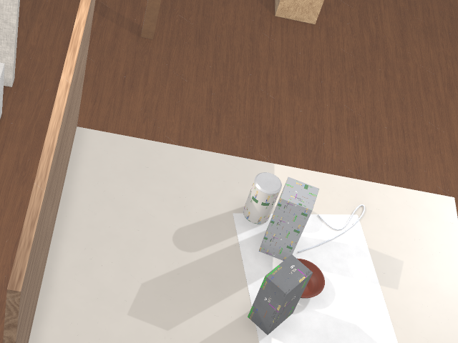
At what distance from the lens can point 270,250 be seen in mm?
2140

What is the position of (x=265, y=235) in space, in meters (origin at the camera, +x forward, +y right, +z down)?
(2.113, 0.083, 0.147)

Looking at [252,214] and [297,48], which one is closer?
[252,214]

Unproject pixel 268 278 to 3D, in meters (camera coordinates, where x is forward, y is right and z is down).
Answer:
(1.907, 0.082, 0.221)

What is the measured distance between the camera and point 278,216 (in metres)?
2.053

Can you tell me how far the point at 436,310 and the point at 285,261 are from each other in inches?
17.50

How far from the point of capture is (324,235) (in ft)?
7.323

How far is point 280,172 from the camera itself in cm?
234.0

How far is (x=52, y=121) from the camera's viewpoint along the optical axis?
5.204 feet

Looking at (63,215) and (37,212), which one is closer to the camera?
(37,212)

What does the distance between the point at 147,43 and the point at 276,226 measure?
6.033 feet

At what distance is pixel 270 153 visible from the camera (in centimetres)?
348.5

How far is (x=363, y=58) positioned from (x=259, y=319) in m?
2.218

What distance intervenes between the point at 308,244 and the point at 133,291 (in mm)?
453

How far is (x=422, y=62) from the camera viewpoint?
4.069 meters

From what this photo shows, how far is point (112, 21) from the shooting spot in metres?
3.791

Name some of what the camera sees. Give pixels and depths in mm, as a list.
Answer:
- can [262, 198]: 2135 mm

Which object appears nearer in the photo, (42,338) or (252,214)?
(42,338)
